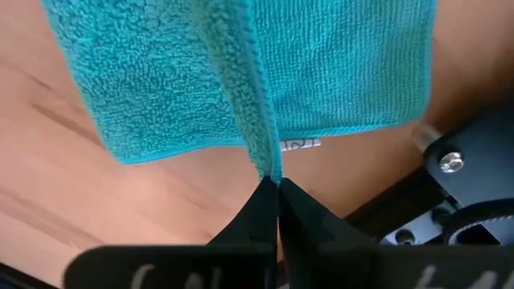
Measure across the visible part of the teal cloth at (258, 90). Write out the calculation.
Real size ≈ 16.9 cm
Endpoints: (79, 90), (429, 90)
Size in the image = 429 - 79 = 350 px
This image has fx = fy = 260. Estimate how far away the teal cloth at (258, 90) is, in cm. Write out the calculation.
Depth = focal length · real size / size in the image = 260 · 16.9 / 350 = 12.6 cm
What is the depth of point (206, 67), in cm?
12.4
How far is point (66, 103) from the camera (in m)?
0.141
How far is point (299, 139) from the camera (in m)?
0.137
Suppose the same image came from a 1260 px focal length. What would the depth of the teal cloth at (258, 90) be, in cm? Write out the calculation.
Depth = focal length · real size / size in the image = 1260 · 16.9 / 350 = 60.8 cm
